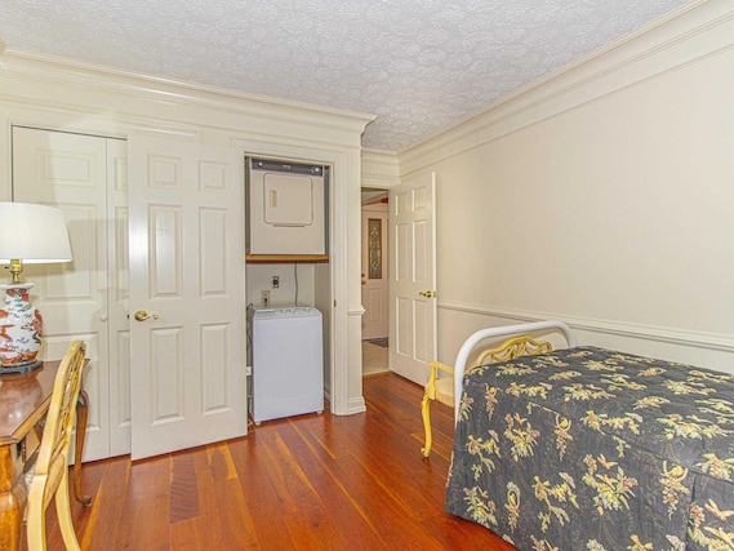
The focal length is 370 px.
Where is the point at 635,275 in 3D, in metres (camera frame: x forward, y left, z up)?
(2.18, -1.55, 0.00)

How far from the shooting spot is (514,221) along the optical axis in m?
2.95

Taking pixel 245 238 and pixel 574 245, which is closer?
pixel 574 245

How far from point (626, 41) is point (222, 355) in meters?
3.18

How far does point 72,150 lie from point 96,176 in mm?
191

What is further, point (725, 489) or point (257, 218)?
point (257, 218)

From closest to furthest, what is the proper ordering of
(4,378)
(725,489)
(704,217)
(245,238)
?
(725,489)
(4,378)
(704,217)
(245,238)

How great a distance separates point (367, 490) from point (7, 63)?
323 cm

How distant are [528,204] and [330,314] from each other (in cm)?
180

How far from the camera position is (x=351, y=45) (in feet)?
6.94

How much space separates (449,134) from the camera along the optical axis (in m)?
3.52

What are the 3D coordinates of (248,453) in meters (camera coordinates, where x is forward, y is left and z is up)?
(2.48, 0.80, -1.20)

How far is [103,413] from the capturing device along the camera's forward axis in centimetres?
240

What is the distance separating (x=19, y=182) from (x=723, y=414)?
3.53 metres

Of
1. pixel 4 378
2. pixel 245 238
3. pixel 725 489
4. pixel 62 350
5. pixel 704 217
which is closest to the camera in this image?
pixel 725 489

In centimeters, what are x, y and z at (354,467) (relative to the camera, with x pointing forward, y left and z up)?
(231, 8, -120)

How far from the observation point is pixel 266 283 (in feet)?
11.7

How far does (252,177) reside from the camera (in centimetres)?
301

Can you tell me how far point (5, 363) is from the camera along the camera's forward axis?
1.57 metres

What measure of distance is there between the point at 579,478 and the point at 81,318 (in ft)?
9.23

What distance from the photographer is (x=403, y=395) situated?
3.61 metres

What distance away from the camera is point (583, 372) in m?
1.72

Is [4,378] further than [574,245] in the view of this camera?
No
